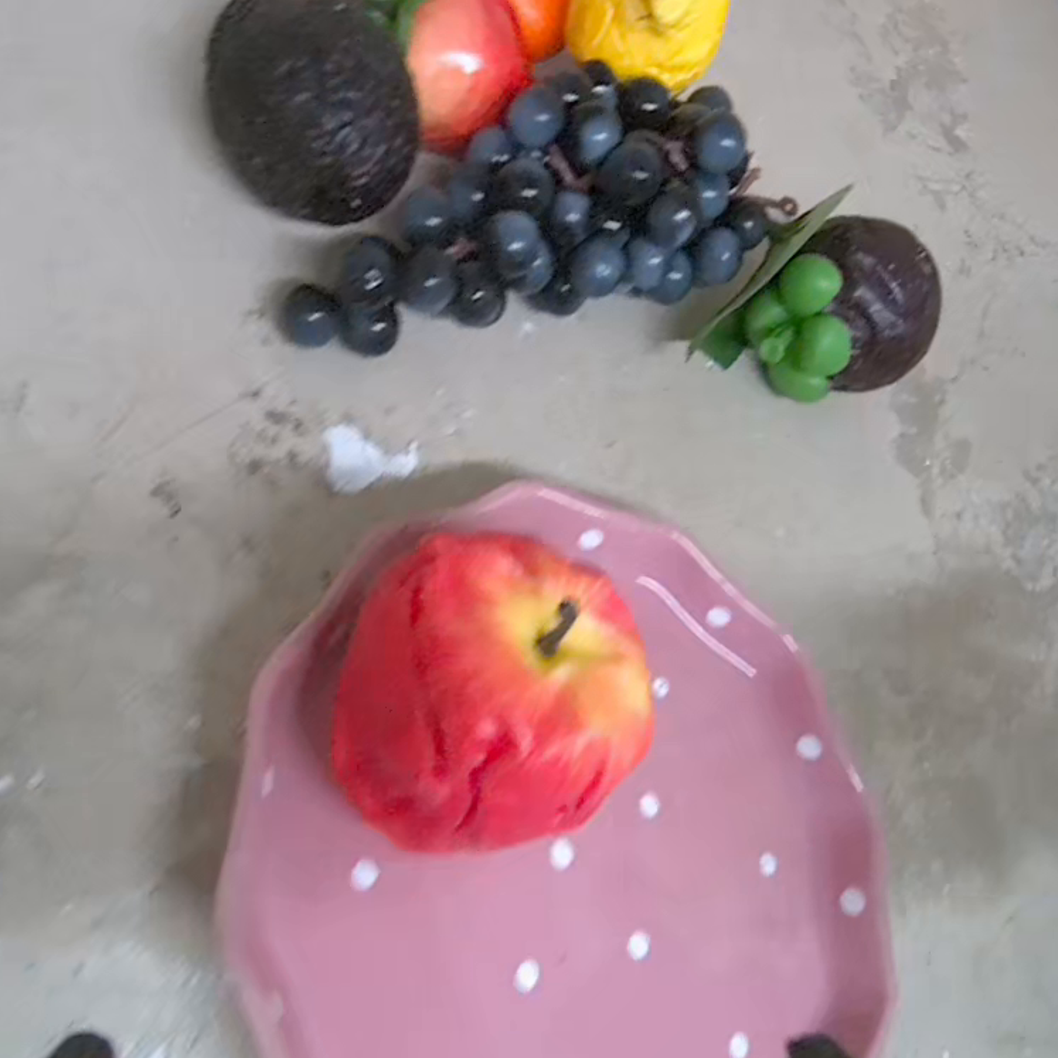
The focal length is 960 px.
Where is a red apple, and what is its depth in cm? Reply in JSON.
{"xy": [496, 669], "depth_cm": 19.4}
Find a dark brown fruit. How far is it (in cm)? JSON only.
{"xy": [892, 292], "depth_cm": 33.5}
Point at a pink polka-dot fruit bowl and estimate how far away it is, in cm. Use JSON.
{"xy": [523, 1017], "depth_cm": 24.2}
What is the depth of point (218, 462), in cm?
27.1
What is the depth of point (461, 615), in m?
0.198
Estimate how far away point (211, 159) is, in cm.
30.6
